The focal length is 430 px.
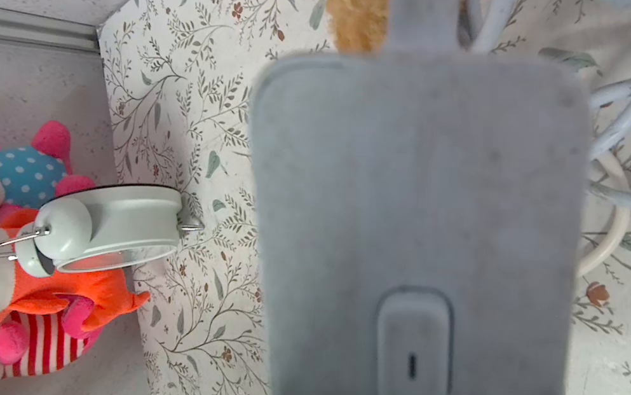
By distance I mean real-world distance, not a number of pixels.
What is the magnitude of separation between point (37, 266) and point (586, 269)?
0.467 m

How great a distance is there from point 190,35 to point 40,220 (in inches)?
8.23

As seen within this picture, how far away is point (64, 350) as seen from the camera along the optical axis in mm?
569

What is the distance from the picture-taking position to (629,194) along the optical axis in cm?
18.9

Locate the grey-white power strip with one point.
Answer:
(415, 230)

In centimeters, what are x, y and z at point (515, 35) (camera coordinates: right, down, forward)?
(11.7, -8.8, 22.7)

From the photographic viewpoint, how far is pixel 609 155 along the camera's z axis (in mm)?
195

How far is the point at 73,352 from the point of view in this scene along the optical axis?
57.6 centimetres

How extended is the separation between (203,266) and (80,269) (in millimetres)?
111

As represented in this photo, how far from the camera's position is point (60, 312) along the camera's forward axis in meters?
0.563

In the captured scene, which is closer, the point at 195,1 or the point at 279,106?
the point at 279,106

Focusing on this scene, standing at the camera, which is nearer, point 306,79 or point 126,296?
point 306,79

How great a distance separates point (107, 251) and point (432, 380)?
0.435 meters

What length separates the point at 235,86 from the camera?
17.05 inches

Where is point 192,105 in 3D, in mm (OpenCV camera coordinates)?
(-123, -92, 490)

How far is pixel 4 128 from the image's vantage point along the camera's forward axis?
0.632m

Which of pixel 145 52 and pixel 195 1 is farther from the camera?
pixel 145 52

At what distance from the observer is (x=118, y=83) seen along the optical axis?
61.0cm
